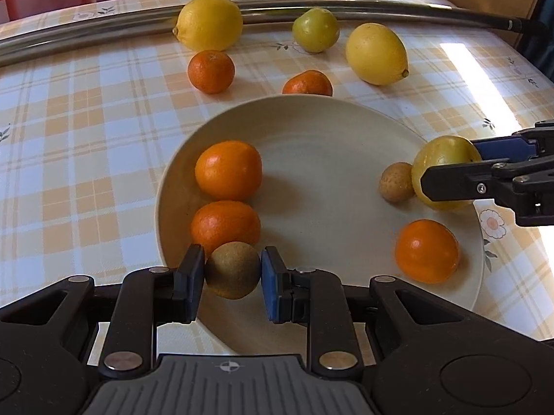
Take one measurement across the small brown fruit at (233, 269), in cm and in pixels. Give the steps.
Physical size ≈ 2.4 cm
Edge pixels: (233, 241), (233, 299)
Size in pixels = 299 - 241 = 58 px
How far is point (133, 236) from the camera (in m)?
0.208
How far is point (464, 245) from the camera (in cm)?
18.7
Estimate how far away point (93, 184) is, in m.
0.231
